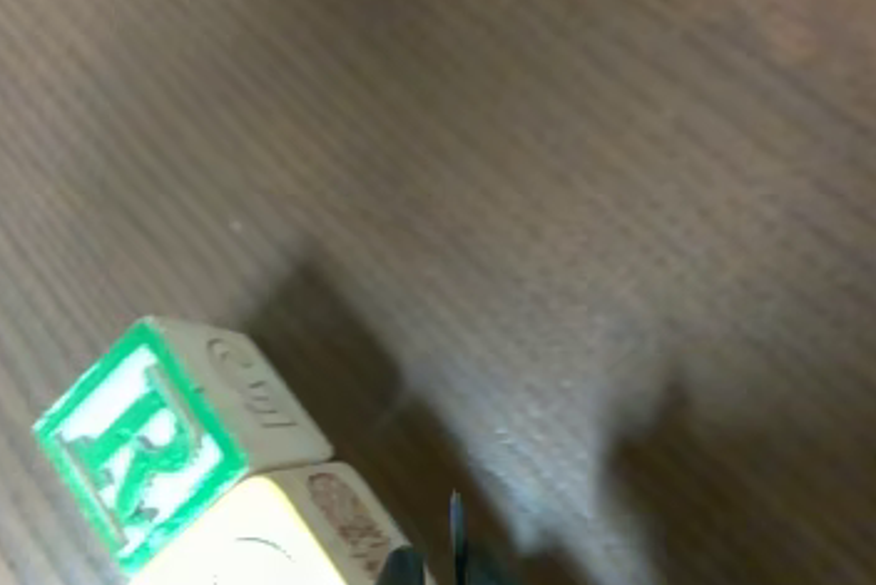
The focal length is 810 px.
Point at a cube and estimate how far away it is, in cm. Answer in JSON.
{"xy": [182, 419], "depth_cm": 12.0}
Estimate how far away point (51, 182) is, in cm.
17.2
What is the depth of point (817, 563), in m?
0.120
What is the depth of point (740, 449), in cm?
12.5
